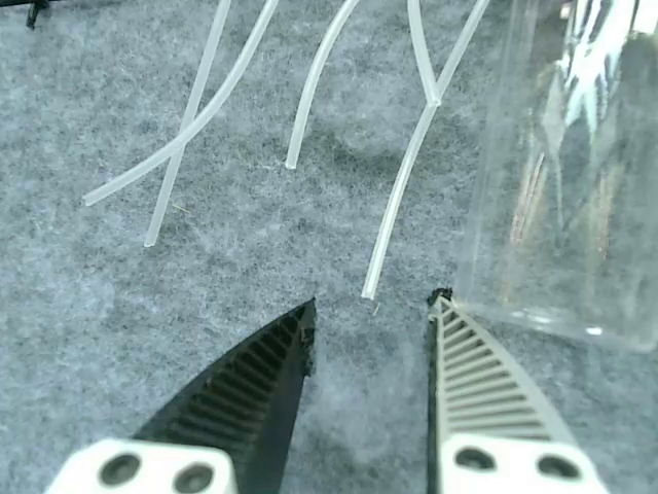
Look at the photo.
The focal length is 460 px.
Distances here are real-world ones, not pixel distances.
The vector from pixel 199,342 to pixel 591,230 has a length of 4.6 inches.
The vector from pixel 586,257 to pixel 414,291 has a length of 1.8 inches.
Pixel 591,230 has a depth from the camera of 5.0 inches.
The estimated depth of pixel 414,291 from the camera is 5.2 inches.
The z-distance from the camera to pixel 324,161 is 5.4 inches.
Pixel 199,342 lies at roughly 5.6 inches from the camera.
